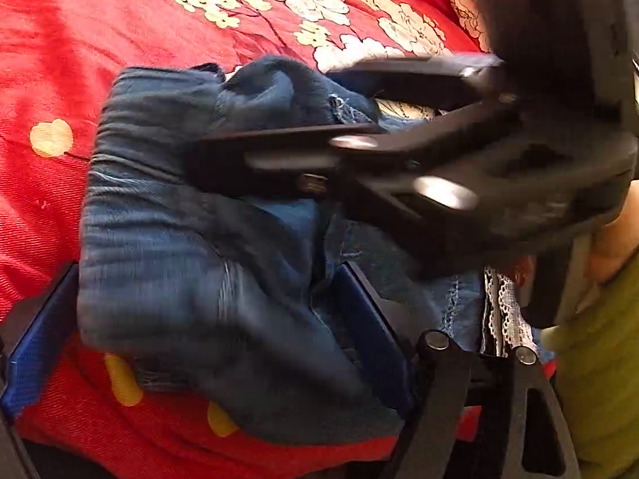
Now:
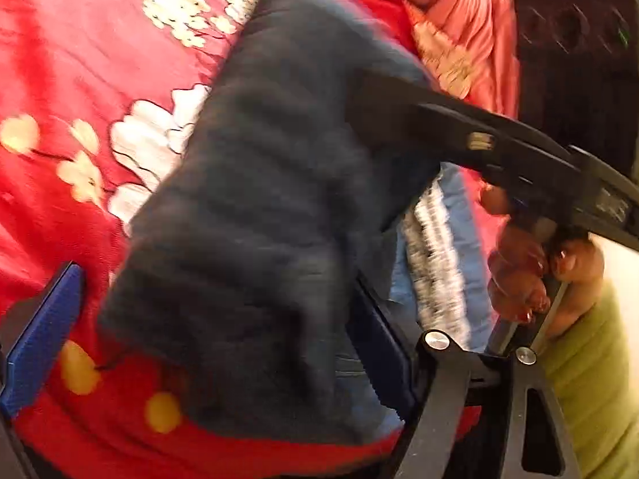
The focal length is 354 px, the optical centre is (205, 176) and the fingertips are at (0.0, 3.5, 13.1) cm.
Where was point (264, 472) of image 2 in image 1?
[320, 466]
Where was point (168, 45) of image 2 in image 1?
[201, 29]
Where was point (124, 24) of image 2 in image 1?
[153, 12]
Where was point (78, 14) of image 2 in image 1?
[102, 7]
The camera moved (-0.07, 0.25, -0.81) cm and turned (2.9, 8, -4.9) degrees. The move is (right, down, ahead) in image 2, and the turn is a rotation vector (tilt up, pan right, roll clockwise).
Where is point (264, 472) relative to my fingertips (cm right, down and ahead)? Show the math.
In image 1: (320, 466)
Lens distortion: too large to triangulate
Depth by eye ≈ 11.2 cm
Right of the camera ≈ 2.5 cm
Down from the camera ≈ 13.0 cm
From the fingertips = (right, down, depth) - fingertips = (2.5, 13.0, 11.2) - (0.0, 3.5, 13.1) = (2.5, 9.5, -1.9) cm
Between the fingers? no
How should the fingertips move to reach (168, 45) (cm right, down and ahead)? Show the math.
In image 1: (201, 29)
Lens distortion: small
With the camera's turn undone = (201, 29) rotated by (-2.9, -8, 4.9) degrees = (164, 46)
Parallax in x = 164 - 168 = -4 px, too small to triangulate
Depth by eye ≈ 21.1 cm
Right of the camera ≈ -2.4 cm
Down from the camera ≈ -8.2 cm
From the fingertips = (right, down, depth) - fingertips = (-2.4, -8.2, 21.1) - (0.0, 3.5, 13.1) = (-2.4, -11.7, 8.0) cm
Between the fingers? no
